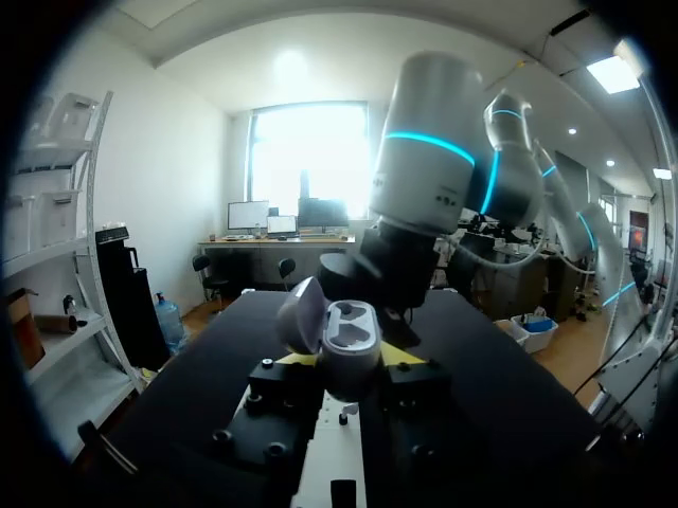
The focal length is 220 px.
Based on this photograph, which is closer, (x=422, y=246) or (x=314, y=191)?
(x=422, y=246)

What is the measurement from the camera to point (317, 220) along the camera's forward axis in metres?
2.473

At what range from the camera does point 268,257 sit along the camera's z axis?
252.4cm

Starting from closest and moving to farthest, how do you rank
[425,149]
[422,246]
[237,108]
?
[425,149] → [422,246] → [237,108]

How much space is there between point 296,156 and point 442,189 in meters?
2.860

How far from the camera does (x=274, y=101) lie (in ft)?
7.417

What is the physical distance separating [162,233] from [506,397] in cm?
237.0

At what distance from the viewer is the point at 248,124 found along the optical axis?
244.0 cm

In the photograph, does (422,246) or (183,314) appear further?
(183,314)

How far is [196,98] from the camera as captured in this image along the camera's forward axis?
155.7 cm

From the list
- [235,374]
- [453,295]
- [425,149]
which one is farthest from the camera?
[453,295]

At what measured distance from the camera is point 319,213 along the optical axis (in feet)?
8.084

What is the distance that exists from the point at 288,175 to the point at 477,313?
107.33 inches

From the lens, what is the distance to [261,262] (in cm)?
254.4

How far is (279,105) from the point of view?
2.387m

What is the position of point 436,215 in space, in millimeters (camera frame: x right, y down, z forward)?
(74, -37, 175)

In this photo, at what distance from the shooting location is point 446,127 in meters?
0.150

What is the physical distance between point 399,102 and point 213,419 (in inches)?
16.47

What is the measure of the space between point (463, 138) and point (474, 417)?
0.319 meters

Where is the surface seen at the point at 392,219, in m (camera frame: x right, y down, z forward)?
(0.038, -0.035, 0.192)

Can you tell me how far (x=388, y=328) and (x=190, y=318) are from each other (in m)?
2.339

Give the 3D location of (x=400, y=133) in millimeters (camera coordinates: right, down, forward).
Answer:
(45, -110, 170)

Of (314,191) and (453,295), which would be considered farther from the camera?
(314,191)
